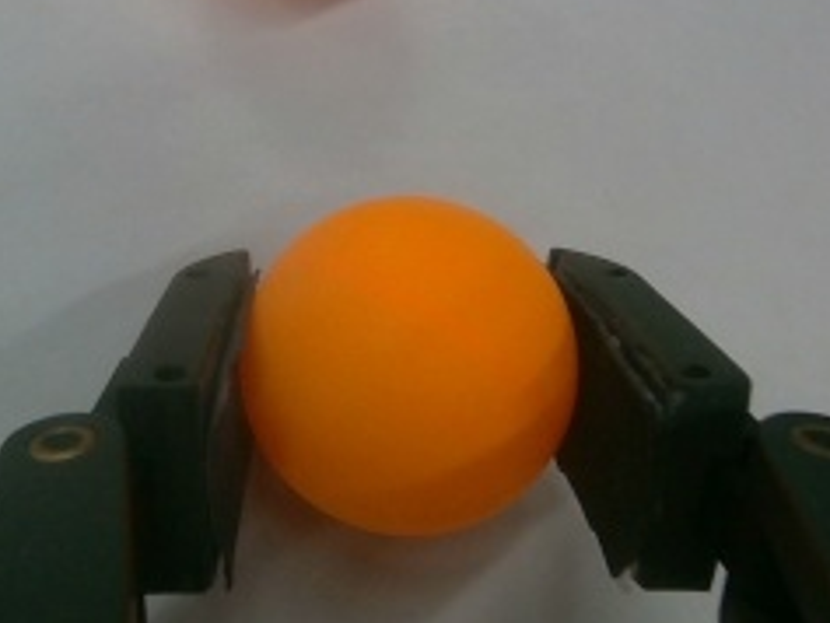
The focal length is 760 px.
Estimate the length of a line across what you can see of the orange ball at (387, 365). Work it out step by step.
Physical size ≈ 3.5 cm
Endpoints: (243, 365), (576, 365)
Size in pixels = 576 - 243 = 333 px
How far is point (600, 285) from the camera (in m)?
0.086
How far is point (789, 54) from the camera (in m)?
0.169
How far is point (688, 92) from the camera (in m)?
0.158
